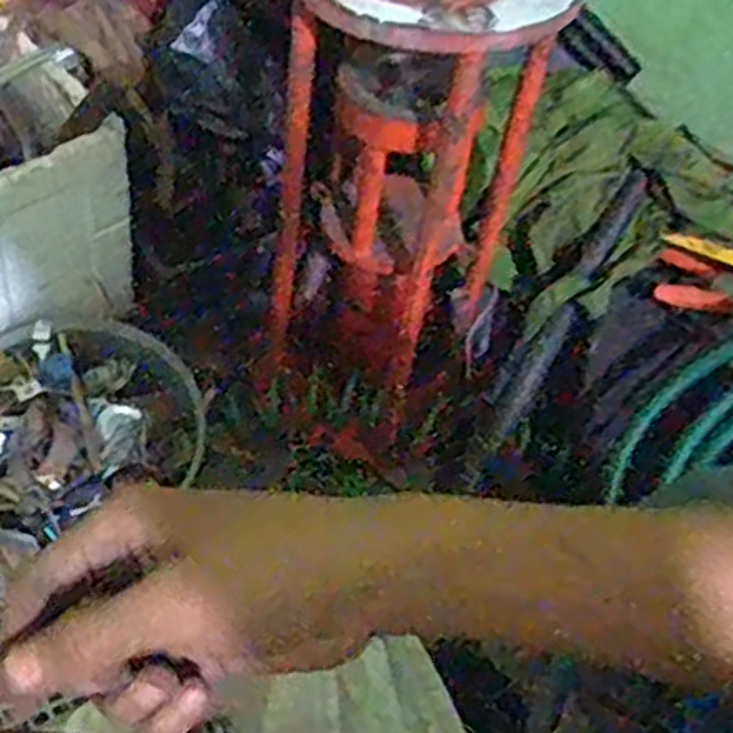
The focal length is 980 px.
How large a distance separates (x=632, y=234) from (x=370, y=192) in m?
0.27

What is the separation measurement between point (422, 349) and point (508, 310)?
3.72 inches

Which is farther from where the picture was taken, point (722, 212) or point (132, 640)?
point (722, 212)

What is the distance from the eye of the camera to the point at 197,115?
2.925ft

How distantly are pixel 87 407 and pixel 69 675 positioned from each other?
0.56m

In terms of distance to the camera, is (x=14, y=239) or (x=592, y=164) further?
(x=592, y=164)

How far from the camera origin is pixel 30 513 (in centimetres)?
76.5

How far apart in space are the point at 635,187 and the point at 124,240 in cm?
47.0

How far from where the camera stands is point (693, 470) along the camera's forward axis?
0.89 m

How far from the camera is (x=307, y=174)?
79.8 centimetres

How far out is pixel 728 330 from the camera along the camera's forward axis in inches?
33.51

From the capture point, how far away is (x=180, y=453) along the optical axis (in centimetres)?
82.7

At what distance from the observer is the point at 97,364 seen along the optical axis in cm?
84.7

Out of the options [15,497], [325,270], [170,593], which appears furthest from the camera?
[325,270]

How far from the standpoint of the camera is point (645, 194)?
91.4cm

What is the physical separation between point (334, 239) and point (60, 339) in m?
0.26

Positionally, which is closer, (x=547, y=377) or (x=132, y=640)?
(x=132, y=640)

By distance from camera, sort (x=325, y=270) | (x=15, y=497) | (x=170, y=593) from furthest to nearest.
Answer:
1. (x=325, y=270)
2. (x=15, y=497)
3. (x=170, y=593)

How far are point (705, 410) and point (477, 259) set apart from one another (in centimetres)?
22.4

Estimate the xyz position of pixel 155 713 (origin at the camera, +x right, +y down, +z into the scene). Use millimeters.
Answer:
(-67, 109, 306)

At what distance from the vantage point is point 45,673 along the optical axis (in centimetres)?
28.4

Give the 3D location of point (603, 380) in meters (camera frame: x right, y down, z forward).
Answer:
(0.203, 0.011, 0.900)

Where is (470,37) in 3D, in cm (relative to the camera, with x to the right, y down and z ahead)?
(6.3, -20.5, 61.5)
